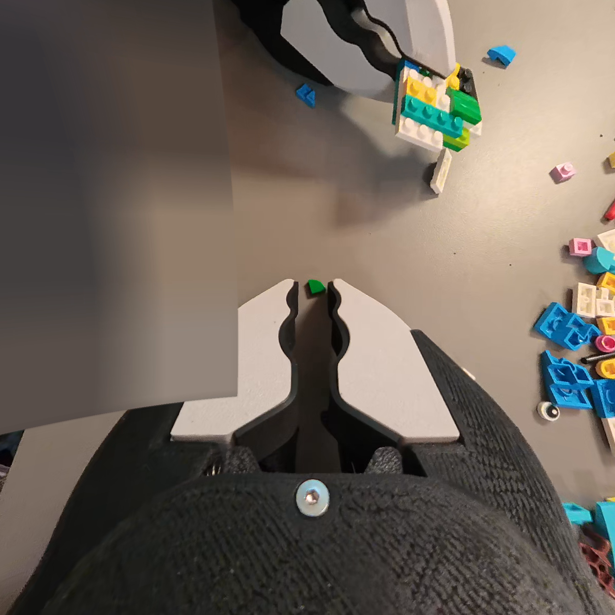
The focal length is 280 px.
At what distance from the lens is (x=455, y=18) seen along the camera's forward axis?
18.0 centimetres

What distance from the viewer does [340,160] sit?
16.4 centimetres

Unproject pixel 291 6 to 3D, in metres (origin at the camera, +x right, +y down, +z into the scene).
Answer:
(-0.008, -0.154, 0.141)

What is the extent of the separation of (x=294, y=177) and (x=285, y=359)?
0.123 metres

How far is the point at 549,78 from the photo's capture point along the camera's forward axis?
165mm

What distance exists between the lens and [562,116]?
0.160m

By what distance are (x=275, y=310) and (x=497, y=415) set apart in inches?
2.78

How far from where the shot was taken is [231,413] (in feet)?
0.224

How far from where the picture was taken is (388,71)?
0.134 m

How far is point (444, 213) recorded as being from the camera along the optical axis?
15.3cm

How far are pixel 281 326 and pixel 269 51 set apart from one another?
0.587ft

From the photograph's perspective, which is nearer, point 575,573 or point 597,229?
point 575,573

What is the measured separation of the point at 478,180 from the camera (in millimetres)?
156

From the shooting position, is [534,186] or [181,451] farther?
[534,186]

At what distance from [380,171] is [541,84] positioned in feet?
0.378

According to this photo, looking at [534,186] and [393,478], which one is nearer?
[393,478]

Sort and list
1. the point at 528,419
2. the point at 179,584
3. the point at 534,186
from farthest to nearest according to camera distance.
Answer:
the point at 534,186
the point at 528,419
the point at 179,584

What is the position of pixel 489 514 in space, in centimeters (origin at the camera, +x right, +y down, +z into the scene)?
(3.1, 3.6, 4.9)

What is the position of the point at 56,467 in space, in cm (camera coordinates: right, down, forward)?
(-11.9, 7.5, 14.0)

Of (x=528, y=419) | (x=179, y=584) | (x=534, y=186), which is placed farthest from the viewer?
(x=534, y=186)

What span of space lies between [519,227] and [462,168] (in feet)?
0.149

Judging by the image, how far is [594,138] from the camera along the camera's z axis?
0.510ft

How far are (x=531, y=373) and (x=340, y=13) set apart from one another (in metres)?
0.199
